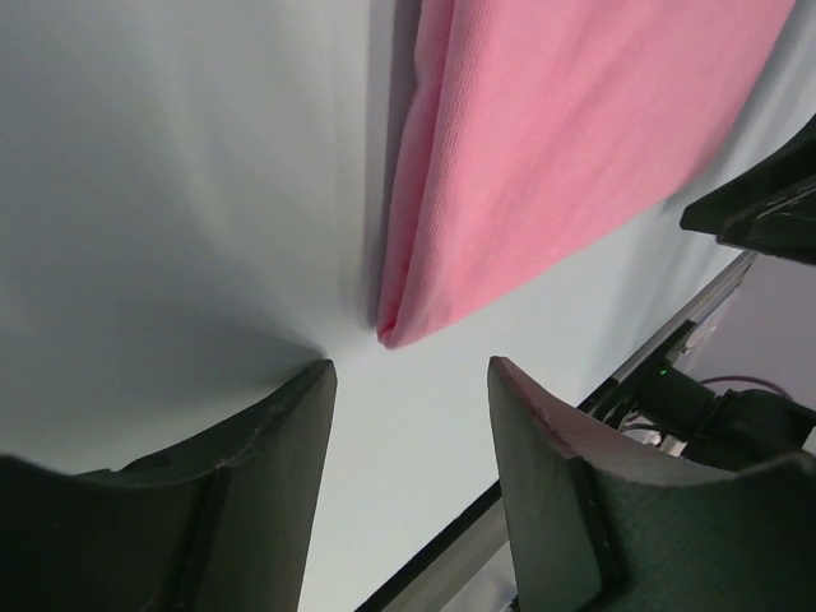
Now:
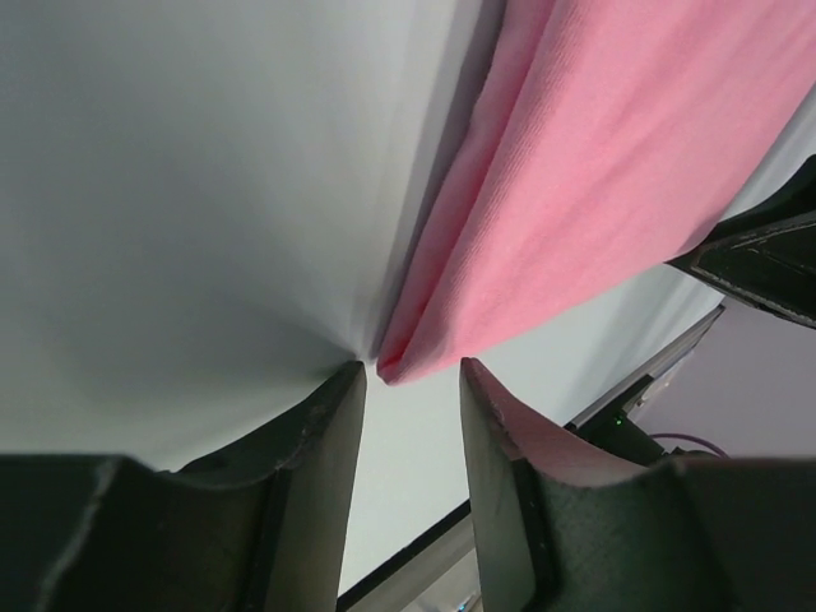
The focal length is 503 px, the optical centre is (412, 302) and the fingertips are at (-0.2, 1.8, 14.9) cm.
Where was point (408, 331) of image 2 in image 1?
[398, 293]
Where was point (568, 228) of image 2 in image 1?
[546, 170]
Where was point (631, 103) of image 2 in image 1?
[587, 29]
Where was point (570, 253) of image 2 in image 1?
[556, 196]
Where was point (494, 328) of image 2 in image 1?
[488, 281]
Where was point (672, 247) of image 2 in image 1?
[677, 177]
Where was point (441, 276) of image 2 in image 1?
[416, 232]
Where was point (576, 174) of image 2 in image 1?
[540, 110]
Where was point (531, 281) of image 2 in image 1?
[518, 228]
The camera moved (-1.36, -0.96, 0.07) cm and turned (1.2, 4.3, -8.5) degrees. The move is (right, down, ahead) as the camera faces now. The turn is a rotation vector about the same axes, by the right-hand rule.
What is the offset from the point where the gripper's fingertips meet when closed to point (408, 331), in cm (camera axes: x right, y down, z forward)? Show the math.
In image 1: (398, 293)
Lens distortion: small
With the camera's turn undone = (398, 293) rotated by (-1.2, -4.3, 8.5) degrees = (361, 299)
Disparity in x = 361 - 408 = -47 px
Pixels from centre = 361 - 412 = -51 px
Depth = (focal length * move right - pixels from centre * move ahead) / disparity = (503 * (-1.36) - (-51) * 0.07) / (-47) = (-684.08 - (-3.57)) / (-47) = -680.51 / (-47) = 14.5 cm
Right of the camera = (x - centre x) * depth / focal length = (408 - 412) * 14.5 / 503 = -0.1 cm
Down from the camera = (y - centre y) * depth / focal length = (331 - 302) * 14.5 / 503 = 0.8 cm
From the fingertips = (right, down, depth) - fingertips = (-0.1, 0.8, 14.5) - (-0.2, 1.8, 14.9) = (0.1, -1.0, -0.4) cm
Is that point where the fingertips would close? yes
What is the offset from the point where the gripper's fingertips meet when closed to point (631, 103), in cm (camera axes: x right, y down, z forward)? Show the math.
In image 1: (587, 29)
Lens distortion: small
With the camera's turn undone = (587, 29) rotated by (-1.2, -4.3, 8.5) degrees = (580, 74)
Disparity in x = 580 - 631 = -51 px
Pixels from centre = 580 - 412 = 168 px
Depth = (focal length * move right - pixels from centre * move ahead) / disparity = (503 * (-1.36) - 168 * 0.07) / (-51) = (-684.08 - 11.76) / (-51) = -695.84 / (-51) = 13.6 cm
Right of the camera = (x - centre x) * depth / focal length = (631 - 412) * 13.6 / 503 = 5.9 cm
Down from the camera = (y - centre y) * depth / focal length = (103 - 302) * 13.6 / 503 = -5.4 cm
From the fingertips = (right, down, depth) - fingertips = (5.9, -5.4, 13.6) - (-0.2, 1.8, 14.9) = (6.1, -7.2, -1.3) cm
Is that point where the fingertips would close? no
